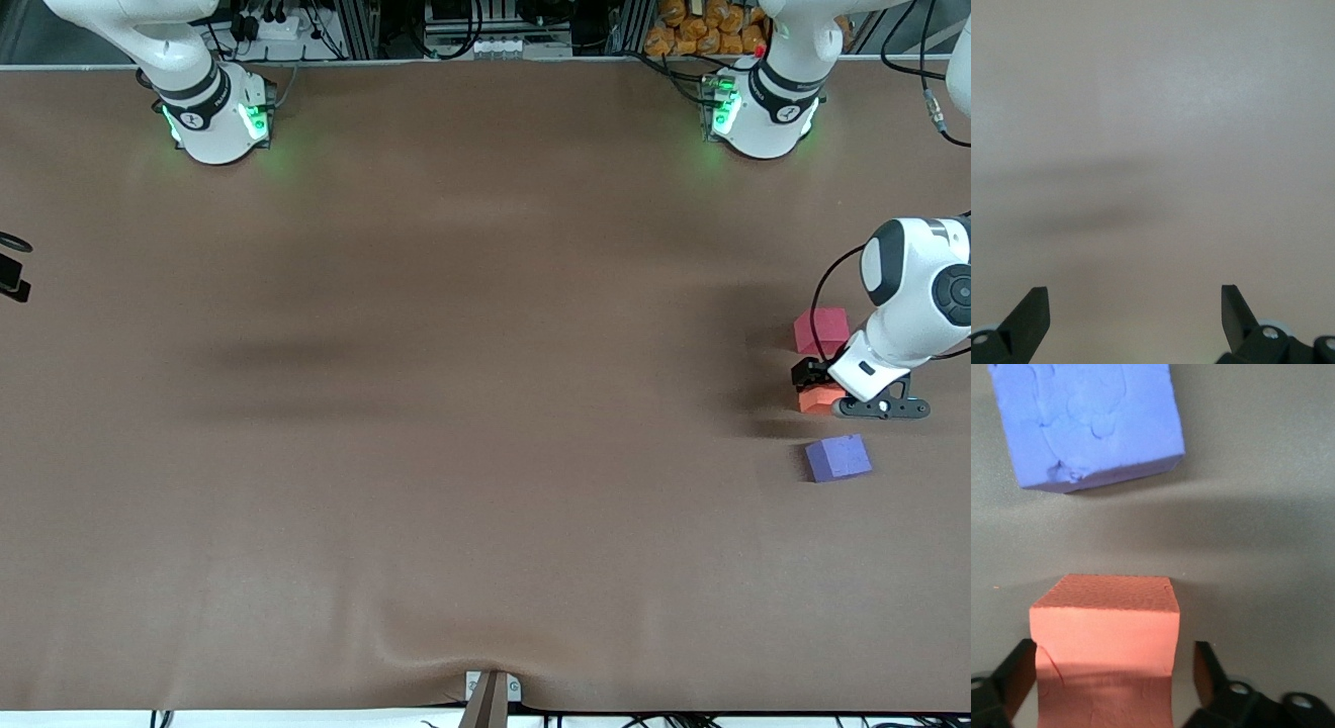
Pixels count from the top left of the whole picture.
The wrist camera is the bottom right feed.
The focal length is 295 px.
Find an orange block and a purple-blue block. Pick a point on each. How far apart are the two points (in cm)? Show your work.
Orange block: at (1105, 637), depth: about 11.6 cm
Purple-blue block: at (1090, 421), depth: about 10.2 cm
Difference across the image: about 8.0 cm
Depth difference = 11.6 - 10.2 = 1.4 cm
Distance = sqrt(difference across the image^2 + depth difference^2) = sqrt(8.0^2 + 1.4^2) = 8.1 cm
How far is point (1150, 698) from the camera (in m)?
0.120
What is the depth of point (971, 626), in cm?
17.7
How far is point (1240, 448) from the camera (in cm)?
15.7
